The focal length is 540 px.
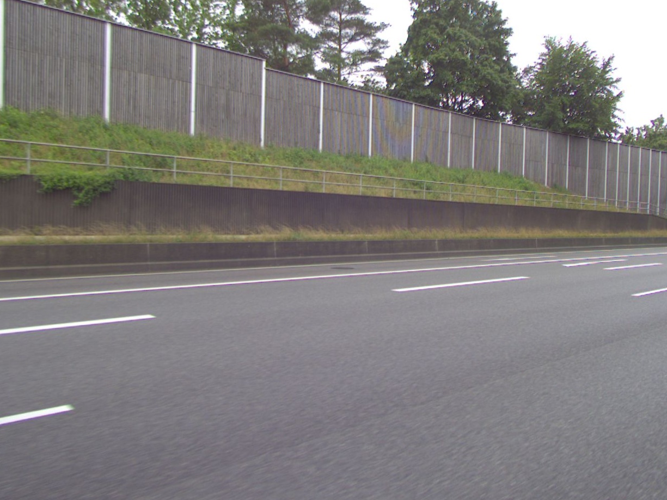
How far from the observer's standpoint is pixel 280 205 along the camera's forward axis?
72.8ft

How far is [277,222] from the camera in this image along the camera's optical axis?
72.8ft

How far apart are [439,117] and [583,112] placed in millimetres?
17322

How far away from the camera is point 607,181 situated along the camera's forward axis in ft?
165

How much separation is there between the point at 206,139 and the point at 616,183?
42097 mm

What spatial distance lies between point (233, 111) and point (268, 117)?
2.14 metres

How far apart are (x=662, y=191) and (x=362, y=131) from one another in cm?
3954

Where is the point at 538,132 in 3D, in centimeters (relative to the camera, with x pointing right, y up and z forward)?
(1685, 935, 4447)

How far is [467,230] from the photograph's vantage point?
3038 cm

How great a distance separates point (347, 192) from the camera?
84.6ft

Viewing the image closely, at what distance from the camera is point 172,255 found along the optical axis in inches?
705

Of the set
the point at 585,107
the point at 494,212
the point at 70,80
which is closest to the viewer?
the point at 70,80

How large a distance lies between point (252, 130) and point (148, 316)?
791 inches

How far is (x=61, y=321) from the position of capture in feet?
27.1

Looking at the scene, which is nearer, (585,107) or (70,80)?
(70,80)

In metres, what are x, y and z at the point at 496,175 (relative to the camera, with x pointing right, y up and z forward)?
(11.46, 5.08, 38.20)

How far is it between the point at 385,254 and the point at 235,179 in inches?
294

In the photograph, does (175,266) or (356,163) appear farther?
(356,163)

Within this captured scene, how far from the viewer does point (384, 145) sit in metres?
34.0

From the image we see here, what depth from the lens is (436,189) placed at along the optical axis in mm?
31764

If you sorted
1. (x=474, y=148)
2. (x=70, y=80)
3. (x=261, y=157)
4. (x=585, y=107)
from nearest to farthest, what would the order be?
(x=70, y=80) → (x=261, y=157) → (x=474, y=148) → (x=585, y=107)

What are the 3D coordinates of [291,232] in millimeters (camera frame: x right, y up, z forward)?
(-1724, 692, 21619)

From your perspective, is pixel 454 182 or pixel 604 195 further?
pixel 604 195
